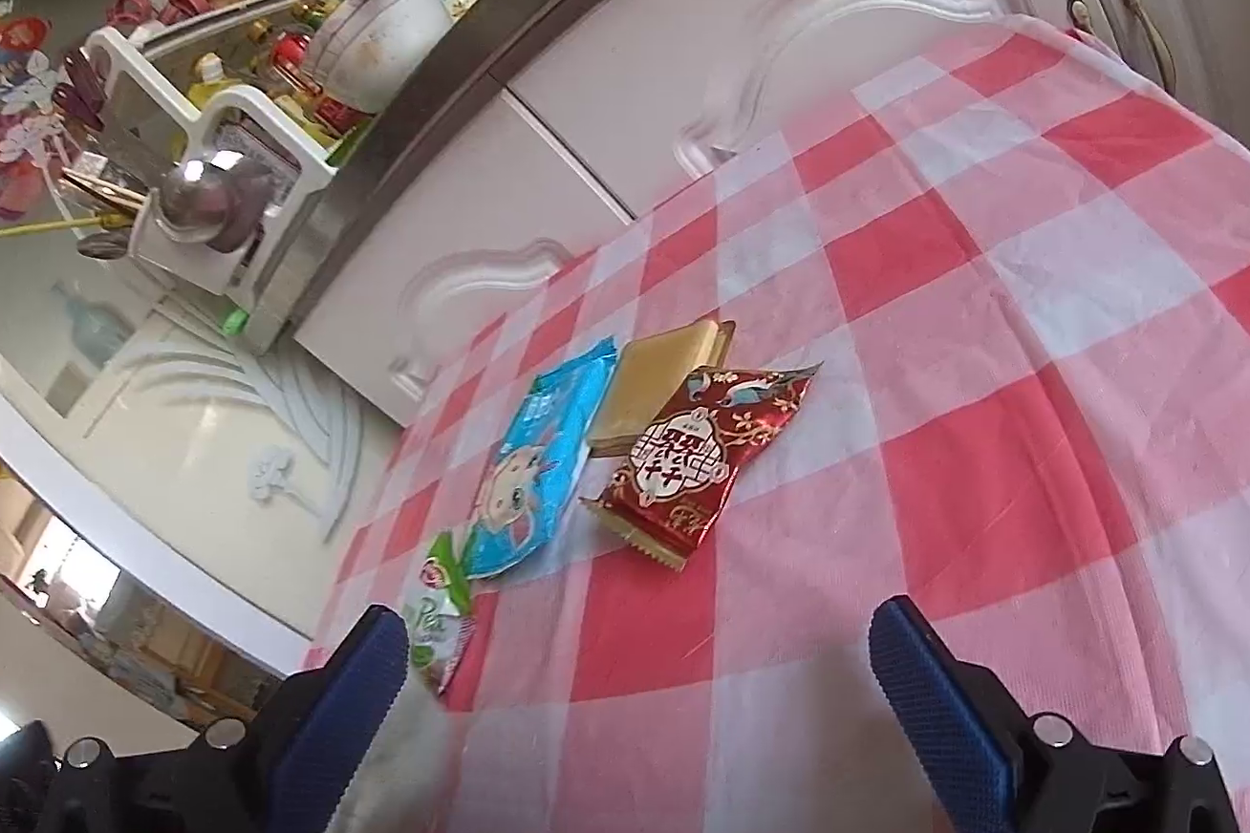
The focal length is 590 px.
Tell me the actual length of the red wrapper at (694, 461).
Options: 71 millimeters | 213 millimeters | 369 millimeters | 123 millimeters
71 millimeters
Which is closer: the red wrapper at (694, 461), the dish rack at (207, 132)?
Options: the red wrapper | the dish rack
the red wrapper
